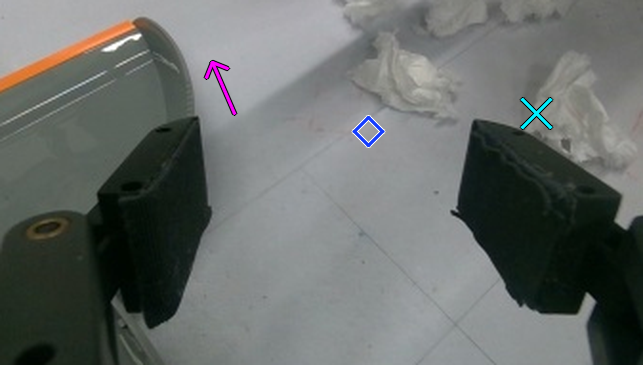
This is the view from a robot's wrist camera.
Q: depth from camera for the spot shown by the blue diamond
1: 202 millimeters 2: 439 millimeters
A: 1
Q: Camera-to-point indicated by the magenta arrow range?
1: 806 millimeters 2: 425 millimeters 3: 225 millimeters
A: 3
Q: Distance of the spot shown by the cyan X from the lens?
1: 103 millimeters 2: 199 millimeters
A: 2
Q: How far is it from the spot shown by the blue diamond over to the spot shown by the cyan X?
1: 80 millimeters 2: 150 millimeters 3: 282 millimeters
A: 1
